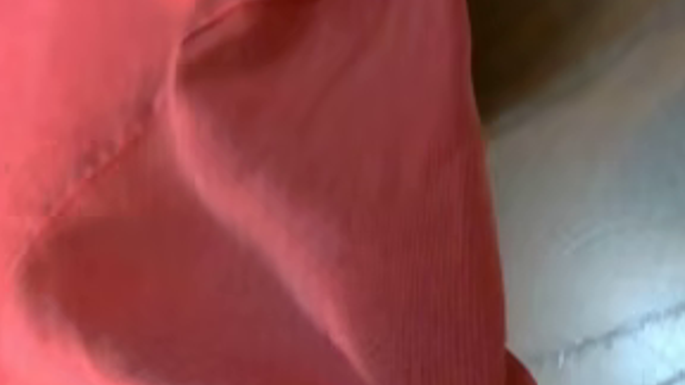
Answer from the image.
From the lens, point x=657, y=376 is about 0.213 m away.
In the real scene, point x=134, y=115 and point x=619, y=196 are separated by 0.153 m, point to point.
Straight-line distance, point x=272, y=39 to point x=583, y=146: 0.090 m.
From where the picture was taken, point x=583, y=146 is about 0.203 m away.
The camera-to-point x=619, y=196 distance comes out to 0.203 m.
